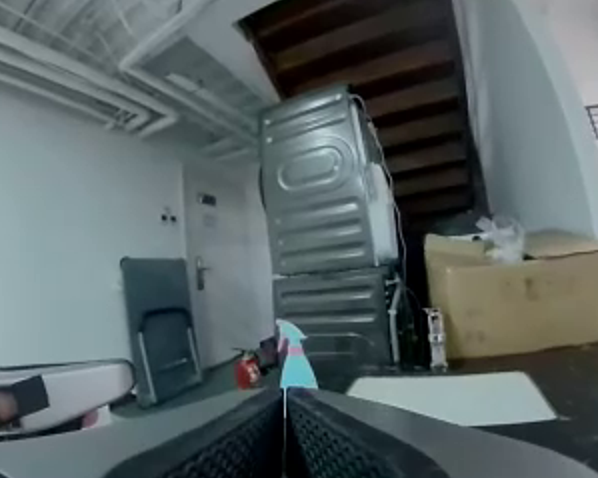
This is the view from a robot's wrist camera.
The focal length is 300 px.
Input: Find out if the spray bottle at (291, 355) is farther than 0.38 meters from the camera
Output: yes
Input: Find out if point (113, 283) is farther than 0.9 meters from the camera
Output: yes
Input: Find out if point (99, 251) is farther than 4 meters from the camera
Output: no
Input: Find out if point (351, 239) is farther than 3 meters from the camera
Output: no
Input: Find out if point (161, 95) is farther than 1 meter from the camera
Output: yes
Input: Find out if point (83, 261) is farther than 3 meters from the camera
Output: no
